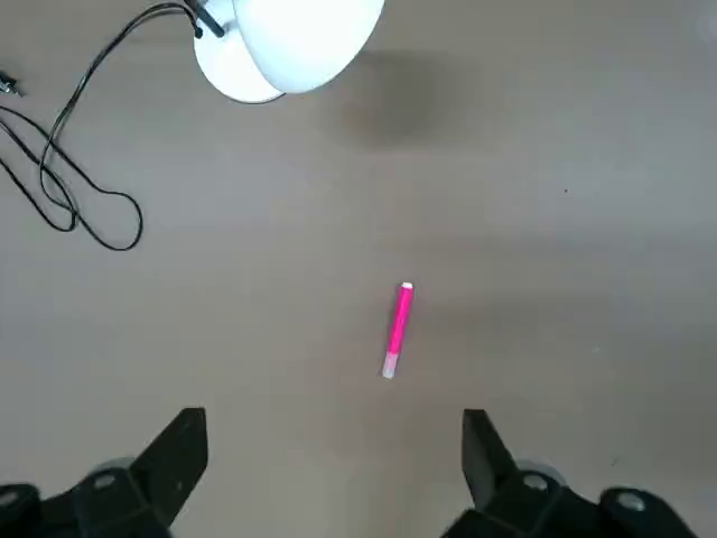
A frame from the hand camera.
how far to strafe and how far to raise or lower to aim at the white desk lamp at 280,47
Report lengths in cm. Left by 5 centimetres; up by 18 centimetres
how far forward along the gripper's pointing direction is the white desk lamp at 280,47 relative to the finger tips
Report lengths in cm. 15 centimetres
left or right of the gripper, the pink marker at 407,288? Right
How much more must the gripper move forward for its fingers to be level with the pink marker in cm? 42 centimetres
